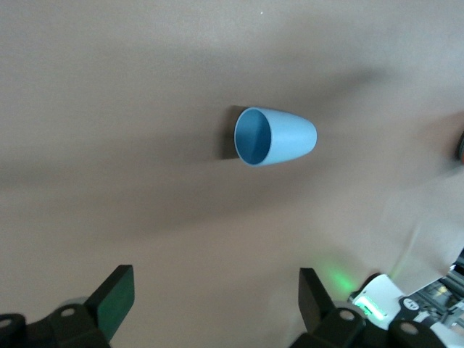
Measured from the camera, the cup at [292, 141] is 36.9 centimetres away.
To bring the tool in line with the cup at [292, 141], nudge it right.
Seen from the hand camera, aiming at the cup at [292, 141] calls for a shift up.
